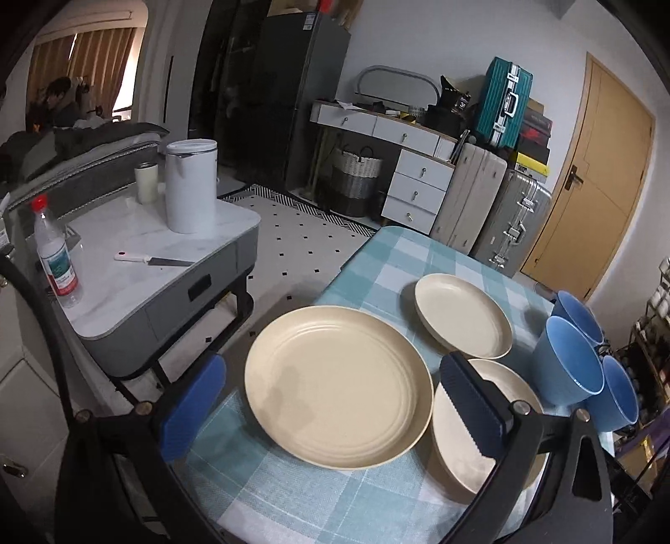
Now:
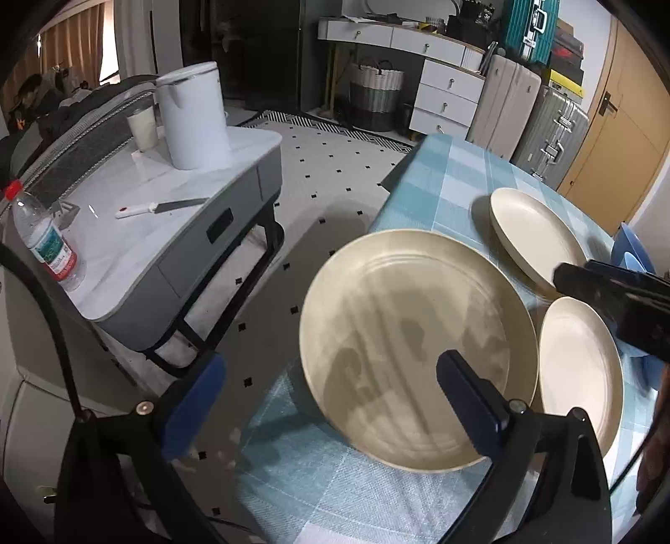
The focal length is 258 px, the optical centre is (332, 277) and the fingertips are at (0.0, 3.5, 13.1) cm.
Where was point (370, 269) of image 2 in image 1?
[301, 332]
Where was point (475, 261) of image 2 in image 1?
[390, 333]
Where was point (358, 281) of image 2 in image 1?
[293, 339]
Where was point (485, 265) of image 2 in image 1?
[398, 337]
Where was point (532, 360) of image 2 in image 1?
[427, 406]
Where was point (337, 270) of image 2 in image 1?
[275, 331]
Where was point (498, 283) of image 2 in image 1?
[406, 349]
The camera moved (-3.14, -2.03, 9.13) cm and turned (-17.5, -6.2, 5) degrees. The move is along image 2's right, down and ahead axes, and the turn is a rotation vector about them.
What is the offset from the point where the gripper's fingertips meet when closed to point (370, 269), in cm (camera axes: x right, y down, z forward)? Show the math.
In image 1: (301, 332)
Lens distortion: small
Without the rotation = (301, 332) rotated by (17.5, 6.2, -5) degrees = (331, 253)
Parallax in x = 331 − 370 = -39 px
Pixels from centre = 331 − 332 = -1 px
Depth = (focal length × move right − pixels from centre × move ahead) ÷ parallax = (258 × (-3.14) − (-1) × 9.13) ÷ (-39) = (-810.12 − (-9.13)) ÷ (-39) = -800.99 ÷ (-39) = 20.5 cm
Right of the camera = (x − centre x) × depth ÷ focal length = (370 − 332) × 20.5 ÷ 258 = 3.0 cm
Down from the camera = (y − centre y) × depth ÷ focal length = (269 − 277) × 20.5 ÷ 258 = -0.6 cm
Offset = (right, down, depth) − fingertips = (3.0, -0.6, 20.5) − (0.0, 3.5, 13.1) = (3.0, -4.1, 7.4) cm
Would the fingertips close on that exact spot? no
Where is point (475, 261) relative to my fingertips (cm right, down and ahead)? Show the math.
In image 1: (390, 333)
Lens distortion: too large to triangulate
Estimated depth ≈ 21.5 cm
Right of the camera ≈ 13.4 cm
Down from the camera ≈ -1.6 cm
Offset = (right, down, depth) − fingertips = (13.4, -1.6, 21.5) − (0.0, 3.5, 13.1) = (13.4, -5.1, 8.4) cm
Would the fingertips close on that exact spot? no
